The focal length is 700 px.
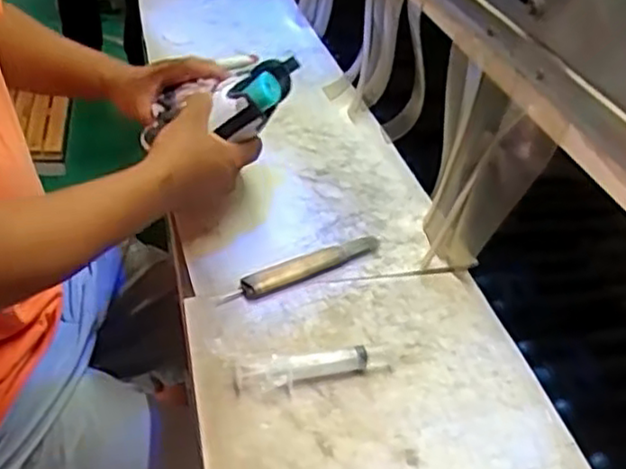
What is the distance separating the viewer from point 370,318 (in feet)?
2.192

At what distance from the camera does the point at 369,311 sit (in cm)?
67.5

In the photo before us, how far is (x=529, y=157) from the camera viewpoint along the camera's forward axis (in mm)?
611

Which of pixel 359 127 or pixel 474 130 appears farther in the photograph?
pixel 359 127

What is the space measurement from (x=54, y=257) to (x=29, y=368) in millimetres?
229

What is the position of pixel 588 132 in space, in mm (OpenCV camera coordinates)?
(219, -81, 548)

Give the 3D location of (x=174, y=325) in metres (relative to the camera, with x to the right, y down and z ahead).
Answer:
(-0.176, 0.116, 0.898)

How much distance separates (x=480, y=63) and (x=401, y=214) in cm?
19.7

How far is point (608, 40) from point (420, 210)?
288 millimetres

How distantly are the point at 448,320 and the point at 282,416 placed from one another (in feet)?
0.663

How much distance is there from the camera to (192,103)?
2.358ft

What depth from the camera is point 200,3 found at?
52.30 inches

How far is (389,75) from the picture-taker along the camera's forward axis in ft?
3.473

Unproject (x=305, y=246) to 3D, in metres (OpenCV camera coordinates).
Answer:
(-0.008, 0.013, 0.765)

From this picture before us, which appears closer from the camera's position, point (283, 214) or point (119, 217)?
point (119, 217)

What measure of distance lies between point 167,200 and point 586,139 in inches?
14.89

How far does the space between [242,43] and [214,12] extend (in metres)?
0.111

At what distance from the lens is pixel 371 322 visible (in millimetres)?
664

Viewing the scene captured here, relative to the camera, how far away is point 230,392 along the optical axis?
1.932 feet

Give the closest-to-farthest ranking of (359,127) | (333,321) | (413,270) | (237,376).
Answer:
(237,376)
(333,321)
(413,270)
(359,127)

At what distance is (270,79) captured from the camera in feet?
2.466

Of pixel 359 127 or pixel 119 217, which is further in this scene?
pixel 359 127

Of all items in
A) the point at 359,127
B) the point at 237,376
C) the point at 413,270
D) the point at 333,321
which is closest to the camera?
the point at 237,376
